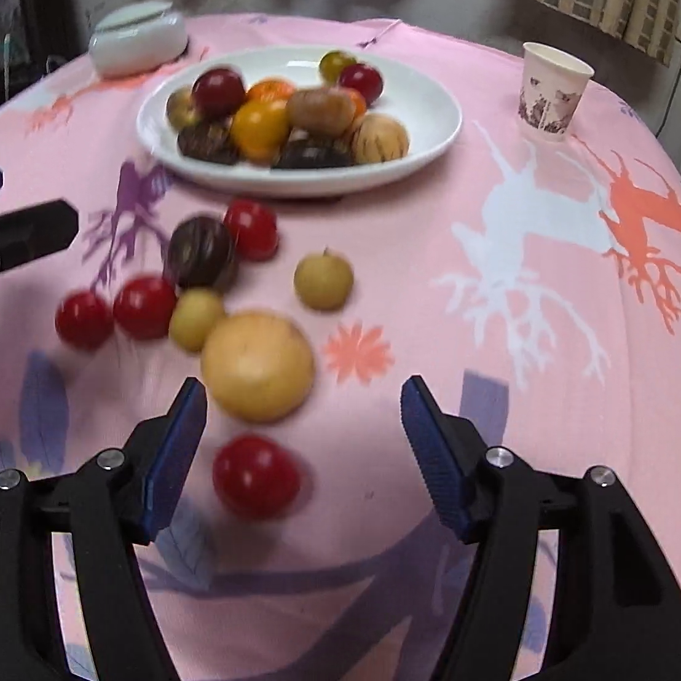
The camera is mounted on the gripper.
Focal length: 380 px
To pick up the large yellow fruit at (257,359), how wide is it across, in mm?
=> 44
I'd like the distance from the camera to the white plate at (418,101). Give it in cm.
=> 29.3
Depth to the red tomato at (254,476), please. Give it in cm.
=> 11.3
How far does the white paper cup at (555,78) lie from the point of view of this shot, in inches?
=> 9.3
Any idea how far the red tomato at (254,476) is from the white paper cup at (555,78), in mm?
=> 358
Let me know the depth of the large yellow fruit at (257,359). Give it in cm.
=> 13.4
